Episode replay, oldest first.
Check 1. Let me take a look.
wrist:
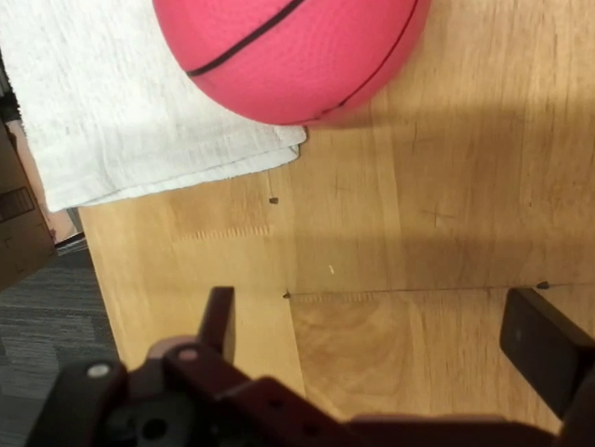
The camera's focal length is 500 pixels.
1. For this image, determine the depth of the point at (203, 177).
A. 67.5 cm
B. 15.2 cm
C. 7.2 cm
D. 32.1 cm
D
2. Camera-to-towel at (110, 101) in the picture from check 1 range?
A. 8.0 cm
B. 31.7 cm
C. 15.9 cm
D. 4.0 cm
B
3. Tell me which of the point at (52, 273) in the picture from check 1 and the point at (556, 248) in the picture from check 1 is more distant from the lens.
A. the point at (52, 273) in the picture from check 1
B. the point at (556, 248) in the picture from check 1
A
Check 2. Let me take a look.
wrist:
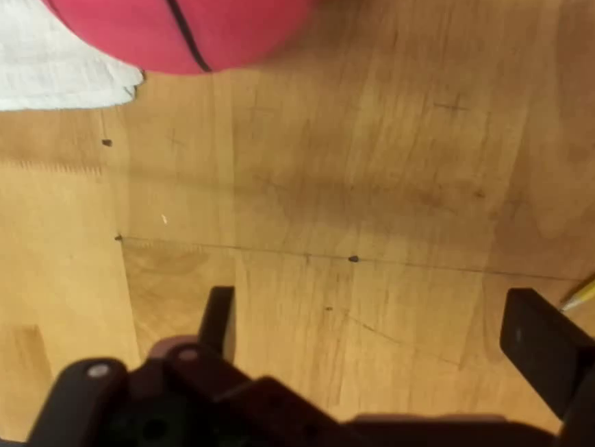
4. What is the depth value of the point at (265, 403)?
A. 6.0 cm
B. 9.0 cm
B
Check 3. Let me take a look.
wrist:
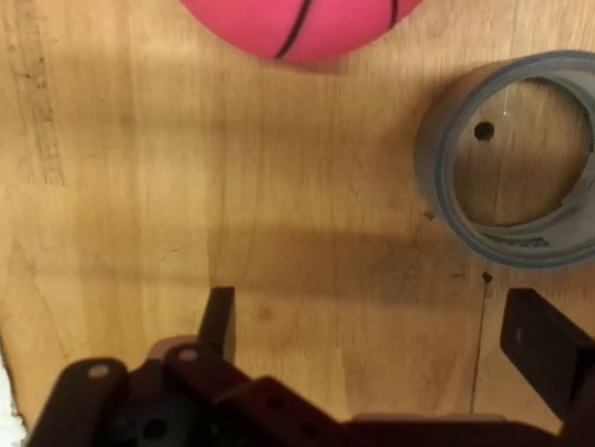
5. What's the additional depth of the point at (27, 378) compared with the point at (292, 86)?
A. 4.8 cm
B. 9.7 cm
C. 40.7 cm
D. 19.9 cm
A
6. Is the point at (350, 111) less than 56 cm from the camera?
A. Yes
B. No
A
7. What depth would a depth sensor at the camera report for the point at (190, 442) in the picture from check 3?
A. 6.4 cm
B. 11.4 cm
B
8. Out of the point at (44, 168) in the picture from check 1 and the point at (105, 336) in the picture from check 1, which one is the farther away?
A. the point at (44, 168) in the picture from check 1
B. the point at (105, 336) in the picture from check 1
B
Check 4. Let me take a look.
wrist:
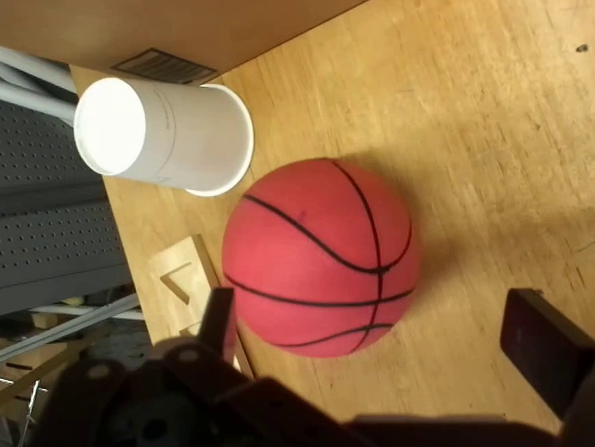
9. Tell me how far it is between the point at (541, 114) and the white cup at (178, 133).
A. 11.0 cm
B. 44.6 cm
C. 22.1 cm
C
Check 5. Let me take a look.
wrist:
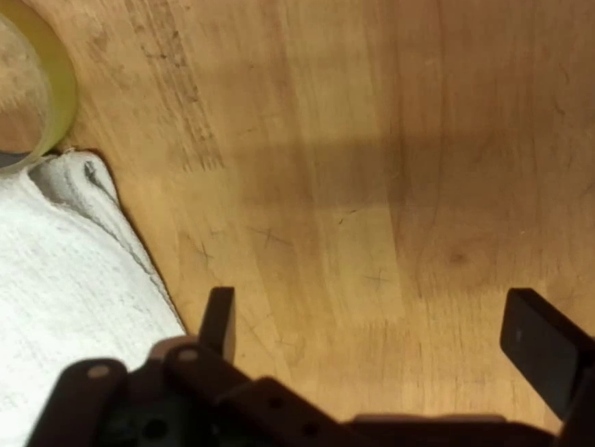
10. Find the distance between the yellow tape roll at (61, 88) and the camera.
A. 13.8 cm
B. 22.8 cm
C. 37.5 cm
B
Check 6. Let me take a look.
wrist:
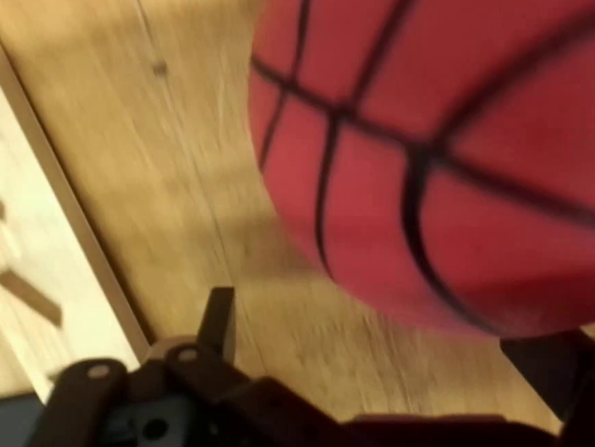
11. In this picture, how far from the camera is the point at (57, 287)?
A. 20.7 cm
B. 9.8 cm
A
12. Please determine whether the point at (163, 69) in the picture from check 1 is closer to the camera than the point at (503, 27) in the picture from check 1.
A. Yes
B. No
B
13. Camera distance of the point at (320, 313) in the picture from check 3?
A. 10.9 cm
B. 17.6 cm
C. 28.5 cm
C
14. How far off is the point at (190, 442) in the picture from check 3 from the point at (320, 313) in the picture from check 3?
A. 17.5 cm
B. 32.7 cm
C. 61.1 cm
A
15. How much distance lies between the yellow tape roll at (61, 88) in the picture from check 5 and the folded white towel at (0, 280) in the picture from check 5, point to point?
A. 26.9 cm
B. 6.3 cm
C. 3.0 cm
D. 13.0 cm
D
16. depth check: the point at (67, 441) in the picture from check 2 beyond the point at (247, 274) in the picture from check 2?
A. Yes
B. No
B
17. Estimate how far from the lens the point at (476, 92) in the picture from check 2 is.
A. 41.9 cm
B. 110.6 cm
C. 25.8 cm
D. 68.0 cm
C
